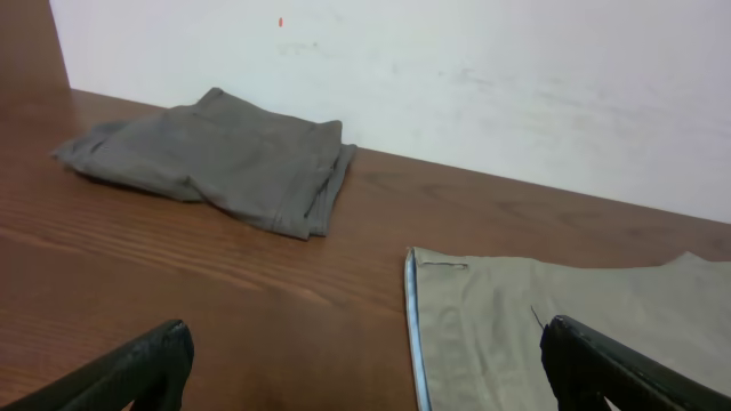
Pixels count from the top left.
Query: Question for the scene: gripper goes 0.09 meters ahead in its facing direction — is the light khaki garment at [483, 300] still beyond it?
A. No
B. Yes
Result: B
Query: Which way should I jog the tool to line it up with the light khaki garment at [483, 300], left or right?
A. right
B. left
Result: A
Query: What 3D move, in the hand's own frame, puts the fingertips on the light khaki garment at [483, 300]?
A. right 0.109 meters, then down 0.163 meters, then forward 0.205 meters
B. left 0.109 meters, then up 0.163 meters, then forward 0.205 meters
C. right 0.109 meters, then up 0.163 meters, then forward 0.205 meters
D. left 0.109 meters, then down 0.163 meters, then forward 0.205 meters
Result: A
